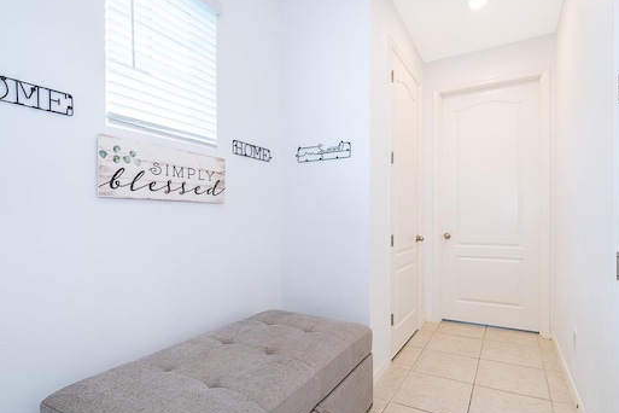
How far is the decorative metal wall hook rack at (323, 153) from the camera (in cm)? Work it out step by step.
Endpoints: (295, 155), (351, 149)
Actual size ≈ 39.7 cm
Size in the image = √((351 - 295)² + (155 - 149)²) = 56 px
Focal length ≈ 300 px
Depth = focal length × actual size / size in the image = 300 × 39.7 / 56 = 212.7 cm
